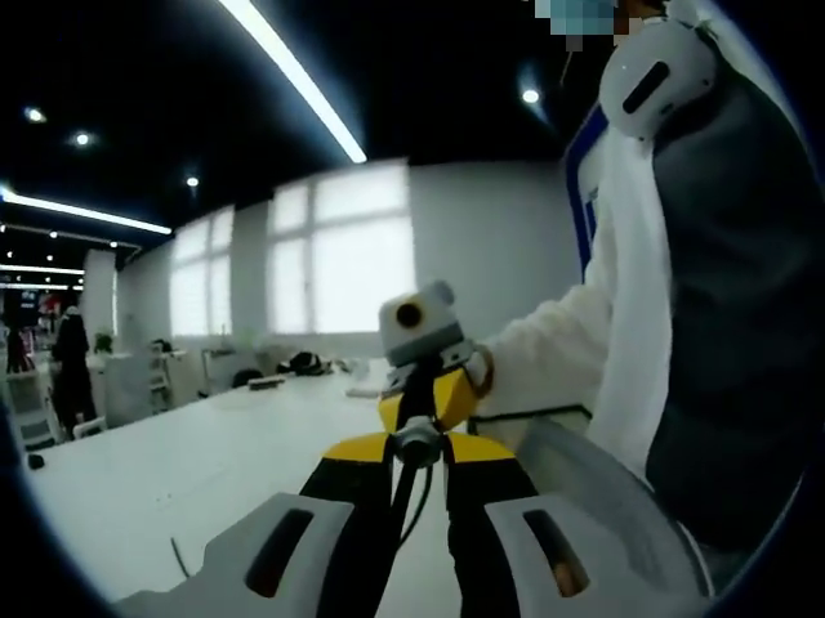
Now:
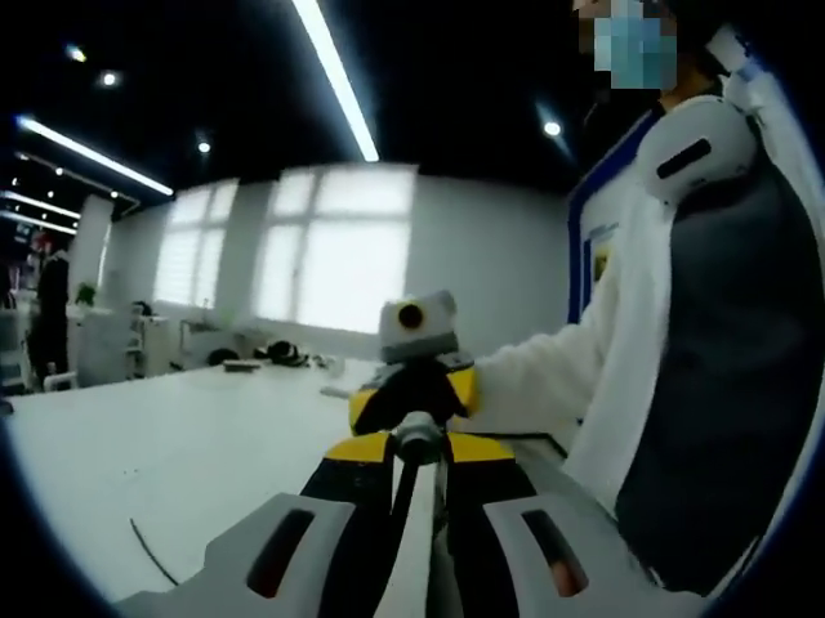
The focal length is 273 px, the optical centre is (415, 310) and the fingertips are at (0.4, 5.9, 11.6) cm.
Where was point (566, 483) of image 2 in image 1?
[589, 450]
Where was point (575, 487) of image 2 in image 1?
[599, 453]
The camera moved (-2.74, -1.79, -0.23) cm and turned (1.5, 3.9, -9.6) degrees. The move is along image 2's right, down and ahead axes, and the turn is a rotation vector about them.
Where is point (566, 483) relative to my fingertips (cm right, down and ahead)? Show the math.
Match in image 1: (589, 450)
Lens distortion: too large to triangulate
Depth by eye ≈ 21.9 cm
Right of the camera ≈ 16.4 cm
Down from the camera ≈ 18.9 cm
From the fingertips = (right, down, depth) − fingertips = (16.4, 18.9, 21.9) − (0.4, 5.9, 11.6) = (16.0, 13.0, 10.3) cm
Would the fingertips close on that exact spot? no
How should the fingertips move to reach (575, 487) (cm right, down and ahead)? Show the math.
Match in image 1: (599, 453)
Lens distortion: too large to triangulate
Depth by eye ≈ 20.7 cm
Right of the camera ≈ 17.0 cm
Down from the camera ≈ 18.9 cm
From the fingertips = (right, down, depth) − fingertips = (17.0, 18.9, 20.7) − (0.4, 5.9, 11.6) = (16.6, 13.0, 9.1) cm
Would the fingertips close on that exact spot? no
